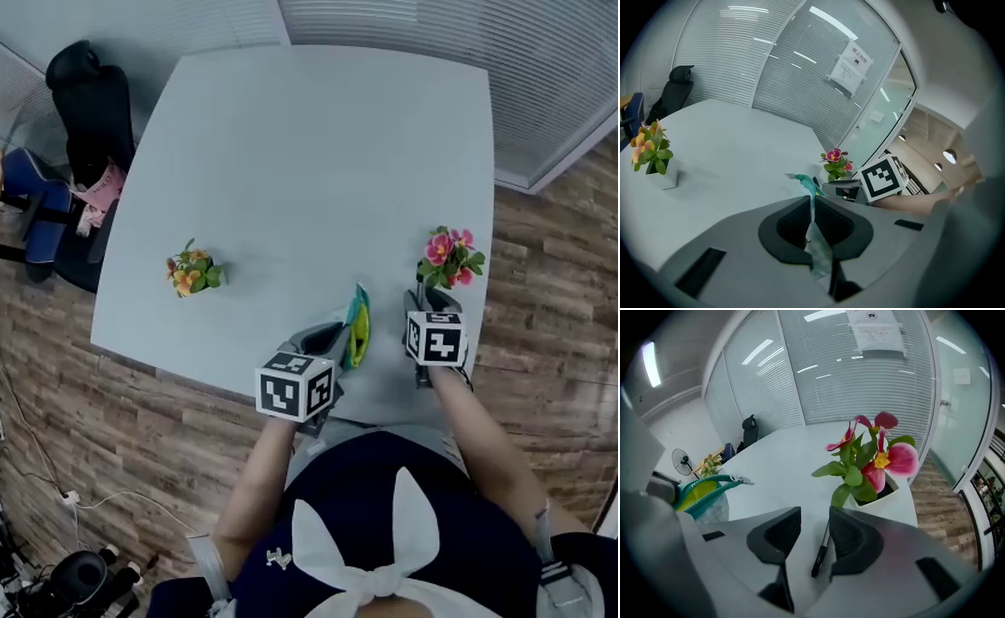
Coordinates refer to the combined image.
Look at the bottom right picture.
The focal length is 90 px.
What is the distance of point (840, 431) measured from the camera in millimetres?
481

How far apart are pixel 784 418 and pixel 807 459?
76.6 cm

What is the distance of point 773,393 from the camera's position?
29.04 inches

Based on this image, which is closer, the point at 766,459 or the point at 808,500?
the point at 808,500

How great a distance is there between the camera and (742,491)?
0.826 feet

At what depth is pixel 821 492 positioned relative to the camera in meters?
0.197

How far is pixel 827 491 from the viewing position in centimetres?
19.7

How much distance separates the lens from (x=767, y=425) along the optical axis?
3.285 feet

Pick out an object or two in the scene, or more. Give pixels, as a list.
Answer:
- pen (818,560)

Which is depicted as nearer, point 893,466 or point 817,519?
point 893,466

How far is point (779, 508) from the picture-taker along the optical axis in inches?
7.24

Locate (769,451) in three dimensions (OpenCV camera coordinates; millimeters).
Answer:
(-249, -64, 479)

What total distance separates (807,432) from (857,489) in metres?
0.577

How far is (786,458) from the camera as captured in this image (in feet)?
1.195

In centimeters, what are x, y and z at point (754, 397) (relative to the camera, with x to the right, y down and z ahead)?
(-71.2, -77.1, 82.9)

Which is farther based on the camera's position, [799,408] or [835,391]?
[799,408]

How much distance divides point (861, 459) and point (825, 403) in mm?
742

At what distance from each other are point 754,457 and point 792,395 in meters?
0.629
